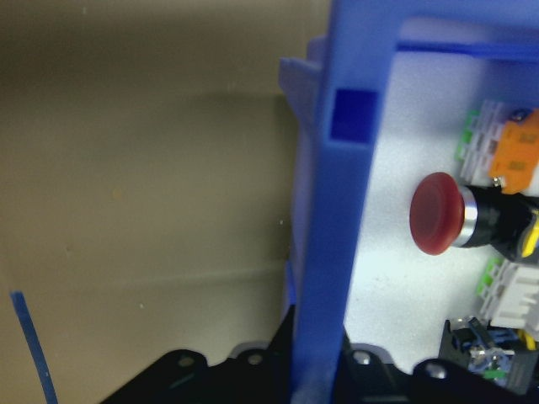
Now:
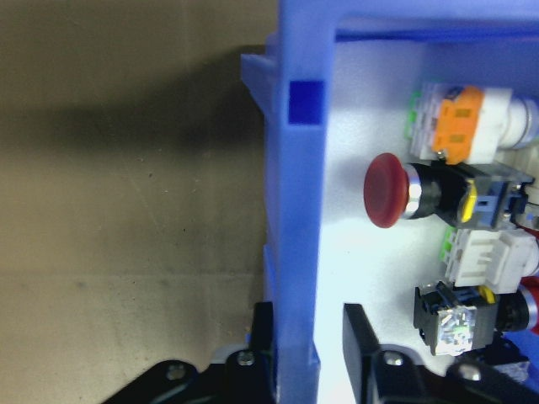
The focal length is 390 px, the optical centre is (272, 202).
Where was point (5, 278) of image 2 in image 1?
hidden
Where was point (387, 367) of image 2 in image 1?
on the gripper
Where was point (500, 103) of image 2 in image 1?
out of view
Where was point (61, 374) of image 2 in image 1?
out of view
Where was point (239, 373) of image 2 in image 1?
on the gripper
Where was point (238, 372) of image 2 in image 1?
on the gripper
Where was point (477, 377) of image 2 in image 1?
on the gripper
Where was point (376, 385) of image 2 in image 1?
on the gripper
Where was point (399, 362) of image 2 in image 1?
on the gripper
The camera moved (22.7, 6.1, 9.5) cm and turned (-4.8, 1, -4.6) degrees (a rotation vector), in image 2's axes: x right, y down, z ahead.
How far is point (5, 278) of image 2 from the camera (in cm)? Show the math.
Match in image 1: hidden, so can't triangulate
Depth by eye ~ 27.6 cm
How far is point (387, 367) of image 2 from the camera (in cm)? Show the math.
Match in image 1: it moves with the camera, so can't triangulate
Depth by eye ~ 10.6 cm
